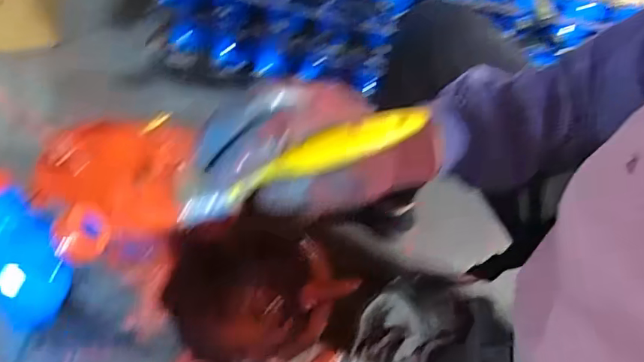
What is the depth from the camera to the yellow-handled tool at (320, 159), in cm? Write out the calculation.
Opposite edges: (179, 216), (430, 109)
True span across the view ≈ 14.8 cm
Apparent span = sqrt((430 - 179)^2 + (216 - 109)^2) = 273 px
Focal length ≈ 520 px
Depth = focal length * true span / apparent span = 520 * 14.8 / 273 = 28.2 cm
